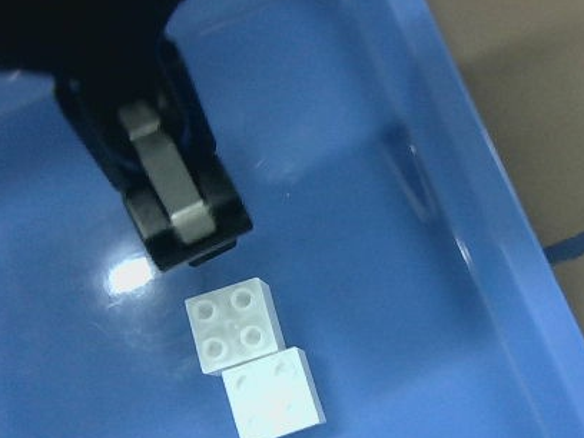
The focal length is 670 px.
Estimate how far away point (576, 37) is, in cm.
30.3
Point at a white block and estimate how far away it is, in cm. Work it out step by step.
Position in the image: (274, 400)
Edges: (232, 409), (314, 384)
Size in pixels = √((314 − 232)² + (409 − 384)²) = 86 px
Physical size ≈ 3.3 cm
Depth = focal length × physical size / size in pixels = 670 × 3.3 / 86 = 25.7 cm
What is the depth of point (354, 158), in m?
0.297
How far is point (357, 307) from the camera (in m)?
0.285
